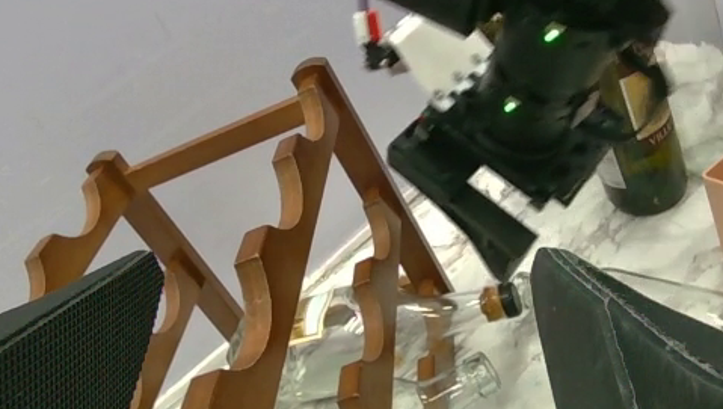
### Which object, the spot at pixel (467, 123) or the spot at pixel (384, 221), has more distance to the camera?
The spot at pixel (384, 221).

### the spot at pixel (153, 43) further from lens than the rack at (283, 249)
Yes.

### Does the spot at pixel (462, 382) lie beyond 9 inches of the camera?
Yes.

